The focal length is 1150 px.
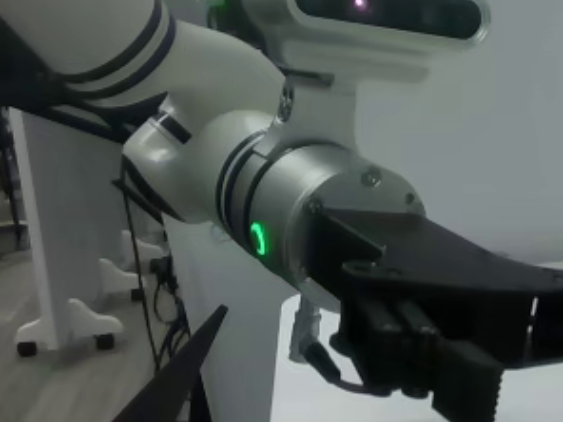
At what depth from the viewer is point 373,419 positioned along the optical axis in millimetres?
599

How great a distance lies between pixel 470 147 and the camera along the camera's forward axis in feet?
2.735

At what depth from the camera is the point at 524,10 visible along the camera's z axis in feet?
2.634

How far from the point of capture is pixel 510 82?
0.818 meters

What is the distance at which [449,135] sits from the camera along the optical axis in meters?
0.833

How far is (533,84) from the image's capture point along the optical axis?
0.817 metres

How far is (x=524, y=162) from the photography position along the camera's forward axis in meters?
0.833

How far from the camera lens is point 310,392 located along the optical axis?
2.124 ft

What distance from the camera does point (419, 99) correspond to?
2.716 ft
